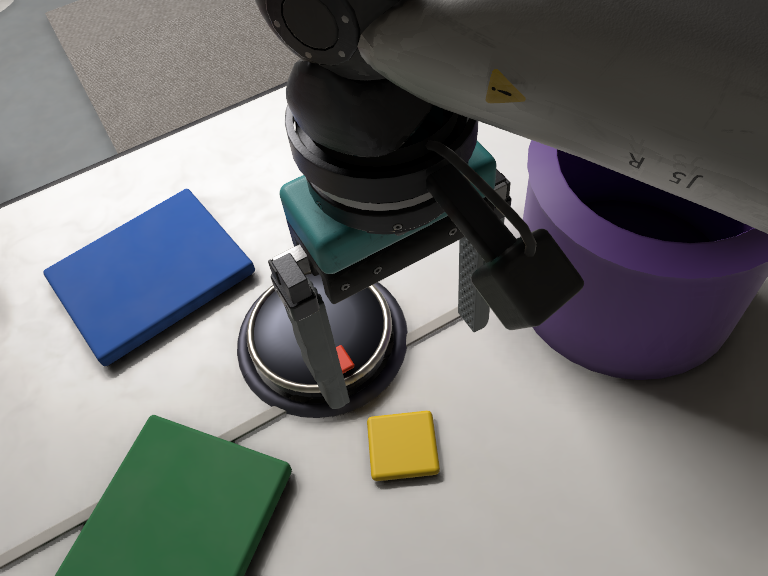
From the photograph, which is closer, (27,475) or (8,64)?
(27,475)

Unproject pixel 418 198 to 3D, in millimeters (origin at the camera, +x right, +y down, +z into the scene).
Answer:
(12, -32, 255)

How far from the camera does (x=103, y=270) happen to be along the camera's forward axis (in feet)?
2.06

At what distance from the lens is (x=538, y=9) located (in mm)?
171

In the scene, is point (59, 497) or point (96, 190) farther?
point (96, 190)

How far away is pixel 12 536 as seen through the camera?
0.52m

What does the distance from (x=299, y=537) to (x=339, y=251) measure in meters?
0.30

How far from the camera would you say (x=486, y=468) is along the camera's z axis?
520mm

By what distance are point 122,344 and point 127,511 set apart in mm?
141

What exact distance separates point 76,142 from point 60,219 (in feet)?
4.92

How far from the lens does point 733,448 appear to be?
51.6 cm

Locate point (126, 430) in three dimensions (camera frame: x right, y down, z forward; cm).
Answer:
(-20.0, 11.1, 55.7)

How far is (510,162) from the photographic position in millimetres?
688

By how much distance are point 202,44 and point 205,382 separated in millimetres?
1878

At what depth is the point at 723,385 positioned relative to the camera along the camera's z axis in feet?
1.78

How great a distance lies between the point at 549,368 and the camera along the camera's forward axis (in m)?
0.56

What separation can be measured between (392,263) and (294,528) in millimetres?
283

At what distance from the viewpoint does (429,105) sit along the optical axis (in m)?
0.24

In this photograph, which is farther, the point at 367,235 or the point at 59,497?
the point at 59,497

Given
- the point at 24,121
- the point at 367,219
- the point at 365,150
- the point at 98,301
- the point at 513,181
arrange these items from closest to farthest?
the point at 365,150 < the point at 367,219 < the point at 98,301 < the point at 513,181 < the point at 24,121

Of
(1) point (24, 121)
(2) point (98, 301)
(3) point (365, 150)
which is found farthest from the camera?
(1) point (24, 121)

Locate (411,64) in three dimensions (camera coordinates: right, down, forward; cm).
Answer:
(0.7, -5.9, 19.0)

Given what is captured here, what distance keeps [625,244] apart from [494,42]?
0.971 ft
